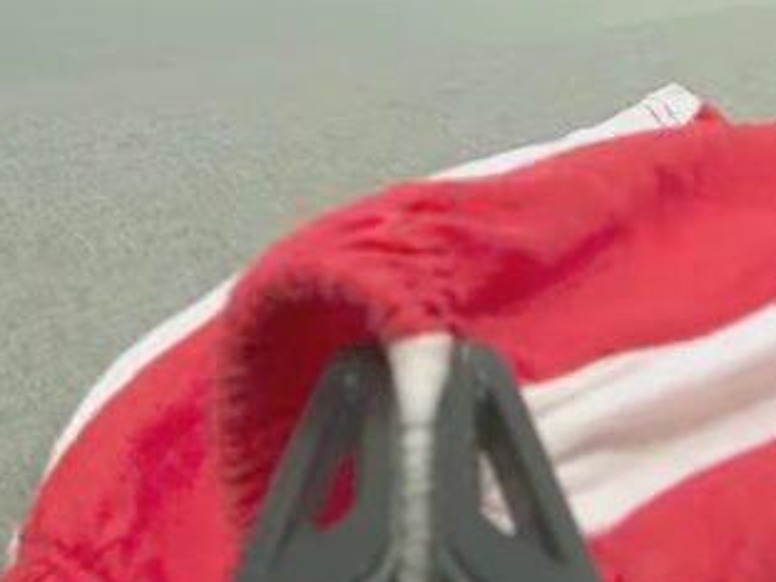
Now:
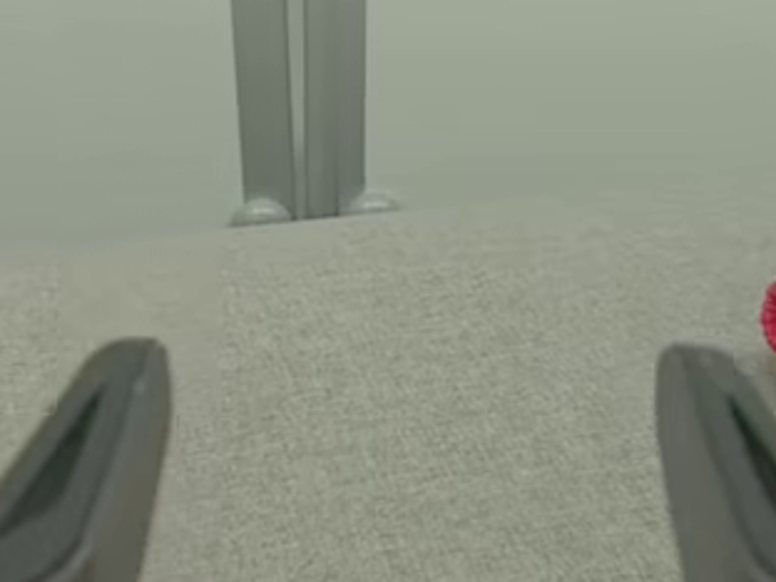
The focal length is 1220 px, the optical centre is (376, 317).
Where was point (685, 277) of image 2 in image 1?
[254, 199]
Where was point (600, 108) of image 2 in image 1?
out of view
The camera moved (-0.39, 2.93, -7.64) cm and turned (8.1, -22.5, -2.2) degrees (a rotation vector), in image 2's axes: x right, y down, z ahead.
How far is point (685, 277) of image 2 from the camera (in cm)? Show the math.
Same point in image 1: (254, 199)
Lens distortion: small
Corrected for the turn = (254, 199) rotated by (-8.1, 22.5, 2.2) degrees = (746, 378)
Shift in y = 378 - 277 = 101 px
Pixels from centre = 378 - 317 = 61 px
Depth = (focal length * move down - pixels from centre * move ahead) / shift = (1220 * 2.93 - 61 * (-7.64)) / 101 = (3574.6 - (-466.04)) / 101 = 4040.64 / 101 = 40.0 cm
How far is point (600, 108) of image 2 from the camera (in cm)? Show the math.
Same point in image 1: out of view, so can't triangulate
Depth by eye ~ 79.3 cm
